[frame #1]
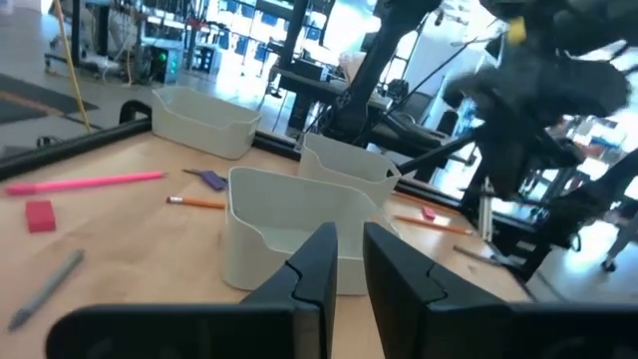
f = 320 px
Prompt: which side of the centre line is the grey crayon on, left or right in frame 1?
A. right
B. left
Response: B.

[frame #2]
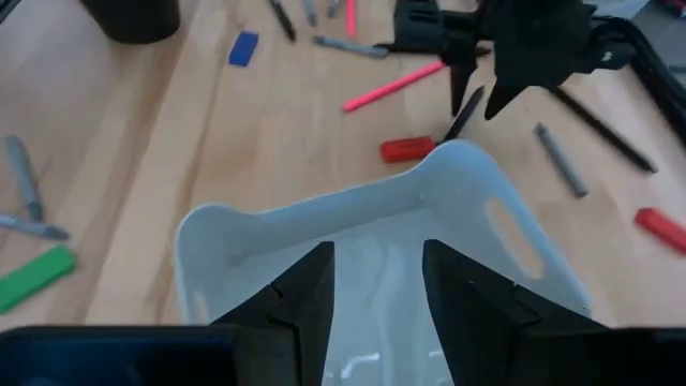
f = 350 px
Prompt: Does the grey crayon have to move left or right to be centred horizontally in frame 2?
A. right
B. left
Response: B.

